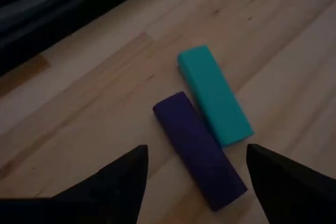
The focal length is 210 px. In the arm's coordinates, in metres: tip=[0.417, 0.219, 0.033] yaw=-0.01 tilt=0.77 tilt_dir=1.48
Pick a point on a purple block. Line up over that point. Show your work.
Purple block: at (197, 150)
Going straight down, the gripper lands at: (195, 159)
Gap right in the picture ≈ 0.002 m
Gap up in the picture ≈ 0.005 m
Picture right, in the arm's axes = (cos(yaw), sin(yaw)) = (cos(-0.01), sin(-0.01)) = (1.000, -0.010)
Picture up, in the arm's axes = (-sin(yaw), cos(yaw)) = (0.010, 1.000)
Move = gap right · picture right + gap up · picture up = 0.002 · (1.000, -0.010) + 0.005 · (0.010, 1.000) = (0.002, 0.005) m
Target = tip + move = (0.417, 0.219) + (0.002, 0.005) = (0.419, 0.224) m
Length of the move = √(0.002² + 0.005²) = 0.005 m
Already lined up (within 0.02 m)? 0.005 < 0.02, so yes
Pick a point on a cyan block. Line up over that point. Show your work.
Cyan block: at (214, 96)
Going straight down, the gripper lands at: (195, 159)
Gap right in the picture ≈ 0.014 m
Gap up in the picture ≈ 0.041 m
Picture right, in the arm's axes = (cos(yaw), sin(yaw)) = (cos(-0.01), sin(-0.01)) = (1.000, -0.010)
Picture up, in the arm's axes = (-sin(yaw), cos(yaw)) = (0.010, 1.000)
Move = gap right · picture right + gap up · picture up = 0.014 · (1.000, -0.010) + 0.041 · (0.010, 1.000) = (0.014, 0.041) m
Target = tip + move = (0.417, 0.219) + (0.014, 0.041) = (0.431, 0.260) m
Length of the move = √(0.014² + 0.041²) = 0.043 m
Already lined up (within 0.02 m)? 0.043 ≥ 0.02, so no
